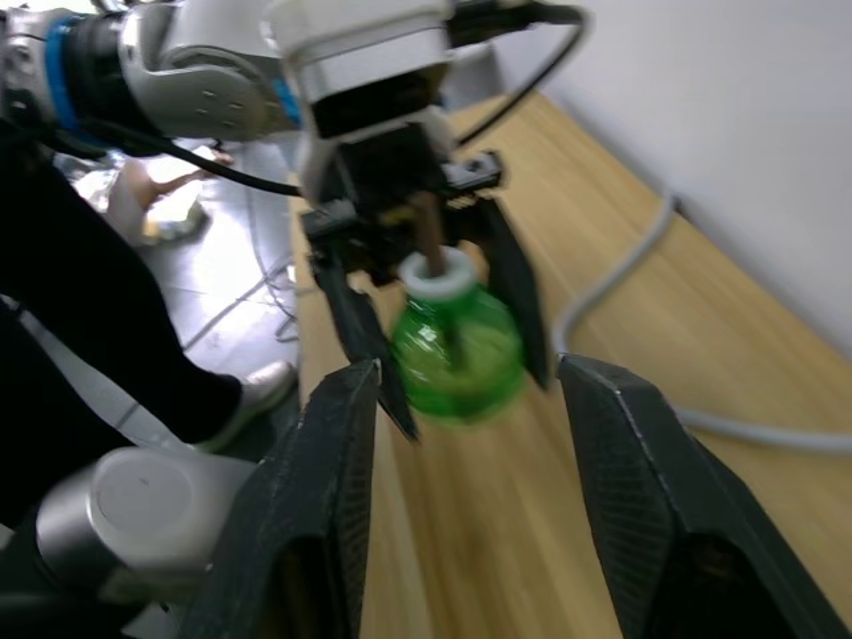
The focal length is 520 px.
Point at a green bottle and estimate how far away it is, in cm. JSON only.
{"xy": [457, 340], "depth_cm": 15.4}
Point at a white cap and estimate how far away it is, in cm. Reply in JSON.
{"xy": [457, 280], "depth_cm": 16.0}
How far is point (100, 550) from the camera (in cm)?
29.1
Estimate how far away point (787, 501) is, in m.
0.238
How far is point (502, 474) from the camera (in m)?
0.276
